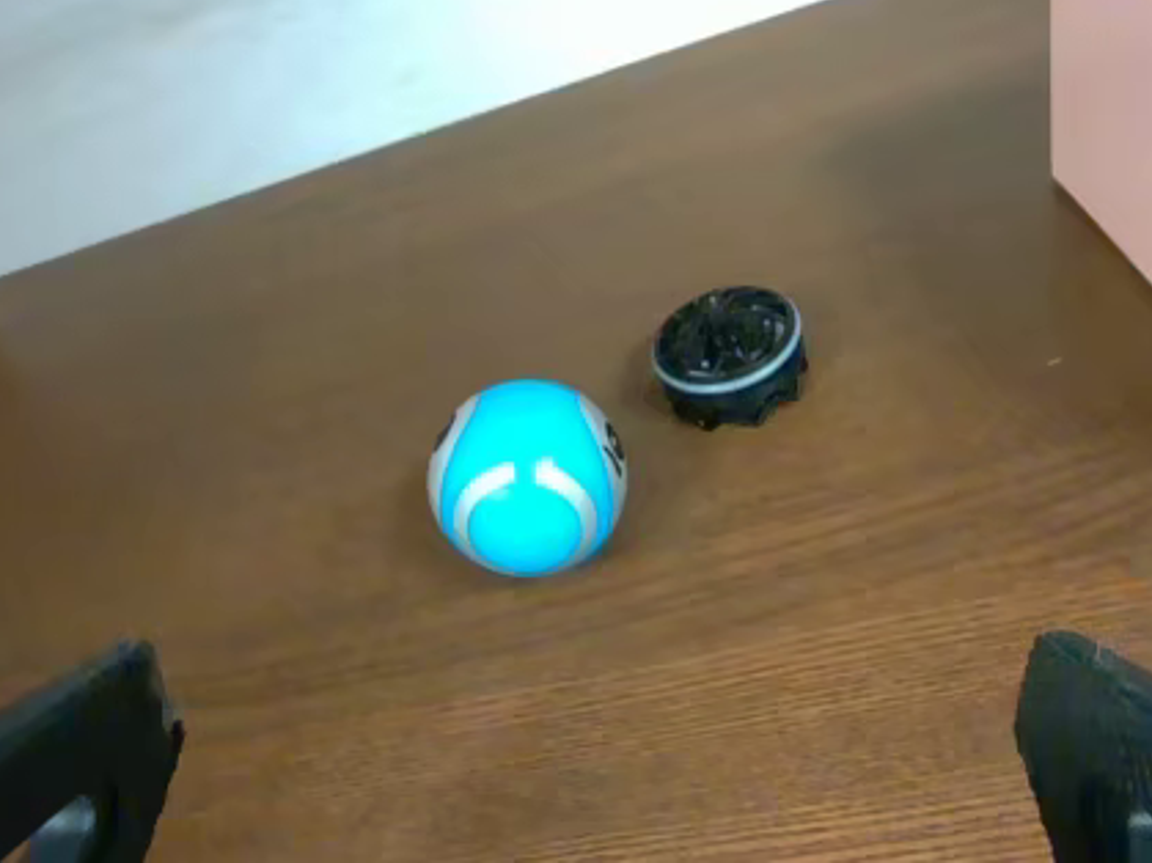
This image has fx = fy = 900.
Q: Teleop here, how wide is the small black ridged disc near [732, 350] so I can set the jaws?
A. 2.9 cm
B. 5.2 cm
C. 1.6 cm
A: B
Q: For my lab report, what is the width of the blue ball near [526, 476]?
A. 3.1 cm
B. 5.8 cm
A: B
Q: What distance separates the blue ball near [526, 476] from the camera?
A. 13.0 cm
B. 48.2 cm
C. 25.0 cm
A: C
